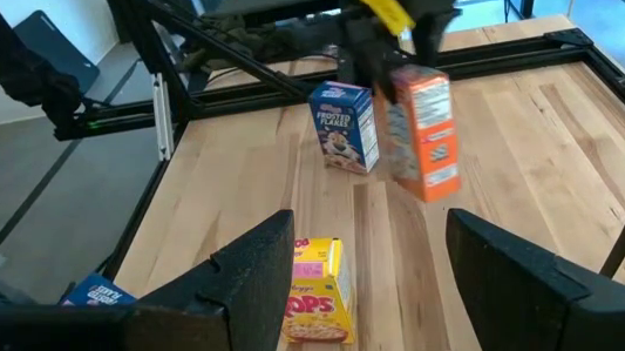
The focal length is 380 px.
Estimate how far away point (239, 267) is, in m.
0.071
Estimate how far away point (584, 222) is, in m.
0.429
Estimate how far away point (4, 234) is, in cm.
194.8
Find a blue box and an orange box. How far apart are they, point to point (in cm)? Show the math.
Blue box: pixel (95, 292), depth ≈ 32.6 cm
Orange box: pixel (416, 121), depth ≈ 34.5 cm
Gap in the image plane ≈ 31.8 cm
Depth gap = 34.5 − 32.6 = 1.9 cm
Distance = √(gap in the image plane² + depth gap²) = √(31.8² + 1.9²) = 31.9 cm
